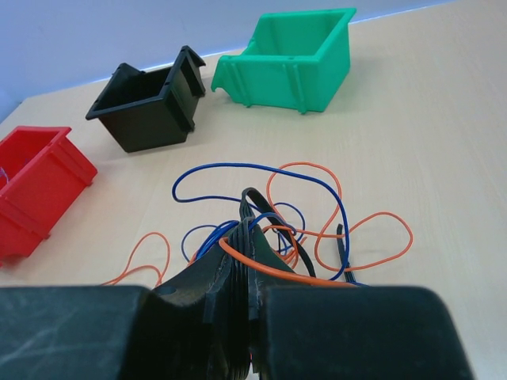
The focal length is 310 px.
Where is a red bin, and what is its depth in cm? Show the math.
Position in the image: (44, 172)
Endpoints: (48, 127), (48, 236)
Size in the image = 236 − 127 = 109 px
Actual size ≈ 14.4 cm
Distance from the camera = focal length × actual size ÷ size in the image = 310 × 14.4 ÷ 109 = 41.0 cm
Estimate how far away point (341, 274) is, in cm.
25.4
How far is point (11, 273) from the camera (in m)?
0.37
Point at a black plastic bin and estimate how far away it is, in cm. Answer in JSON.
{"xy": [145, 108], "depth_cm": 39.5}
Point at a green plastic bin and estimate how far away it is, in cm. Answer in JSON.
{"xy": [293, 65], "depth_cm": 35.2}
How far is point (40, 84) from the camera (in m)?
0.73
